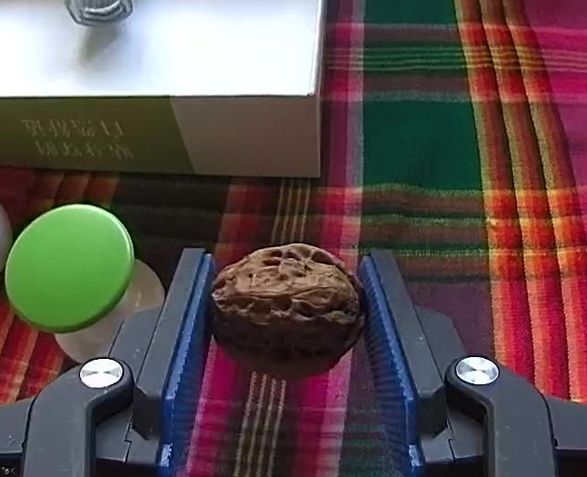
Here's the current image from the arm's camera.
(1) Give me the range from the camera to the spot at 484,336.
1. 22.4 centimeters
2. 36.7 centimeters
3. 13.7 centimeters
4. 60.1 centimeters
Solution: 3
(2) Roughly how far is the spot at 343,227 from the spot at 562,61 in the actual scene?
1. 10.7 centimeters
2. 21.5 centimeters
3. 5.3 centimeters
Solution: 1
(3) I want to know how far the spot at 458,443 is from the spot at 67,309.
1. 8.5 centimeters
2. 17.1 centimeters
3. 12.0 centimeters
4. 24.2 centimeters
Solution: 1
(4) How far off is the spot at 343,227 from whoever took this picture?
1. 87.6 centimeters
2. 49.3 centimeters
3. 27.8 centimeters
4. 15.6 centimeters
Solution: 4
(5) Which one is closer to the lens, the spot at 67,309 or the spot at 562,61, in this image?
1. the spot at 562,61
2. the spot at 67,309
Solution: 2
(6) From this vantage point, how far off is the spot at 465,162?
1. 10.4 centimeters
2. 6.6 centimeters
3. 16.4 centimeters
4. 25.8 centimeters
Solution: 3
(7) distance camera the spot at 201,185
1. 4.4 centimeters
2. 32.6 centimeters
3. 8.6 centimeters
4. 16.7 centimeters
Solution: 4
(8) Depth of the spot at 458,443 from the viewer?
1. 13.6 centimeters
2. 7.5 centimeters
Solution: 2
